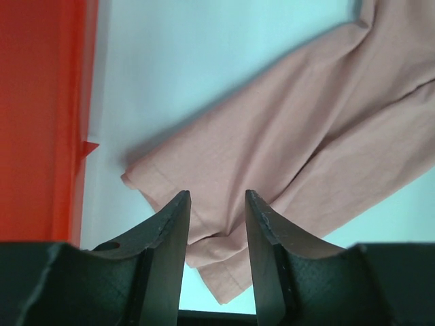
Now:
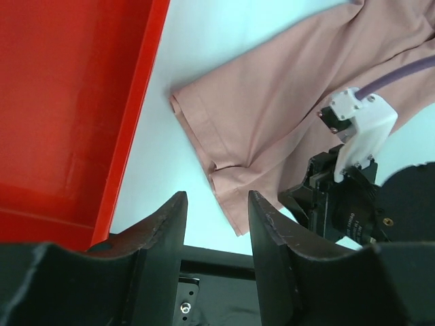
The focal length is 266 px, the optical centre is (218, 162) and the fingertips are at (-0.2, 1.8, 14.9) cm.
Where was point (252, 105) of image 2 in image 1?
[227, 168]
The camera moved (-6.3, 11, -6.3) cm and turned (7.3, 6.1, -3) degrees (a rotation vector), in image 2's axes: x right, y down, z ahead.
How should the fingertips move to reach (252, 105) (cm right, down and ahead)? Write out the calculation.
Match in image 1: (227, 168)
Lens distortion: small
With the camera's turn undone = (227, 168) rotated by (-7.3, -6.1, 3) degrees = (197, 202)
Shift in y = 202 − 105 = 97 px
Pixels from centre = 202 − 162 = 40 px
Depth = (focal length × move down − pixels from centre × move ahead) / shift = (266 × 11 − 40 × (-6.3)) / 97 = (2926 − (-252)) / 97 = 3178 / 97 = 32.8 cm
Right of the camera = (x − centre x) × depth / focal length = (252 − 218) × 32.8 / 266 = 4.2 cm
Down from the camera = (y − centre y) × depth / focal length = (105 − 162) × 32.8 / 266 = -7.0 cm
Offset = (right, down, depth) − fingertips = (4.2, -7.0, 32.8) − (-0.2, 1.8, 14.9) = (4.4, -8.8, 17.9) cm
Between the fingers? no
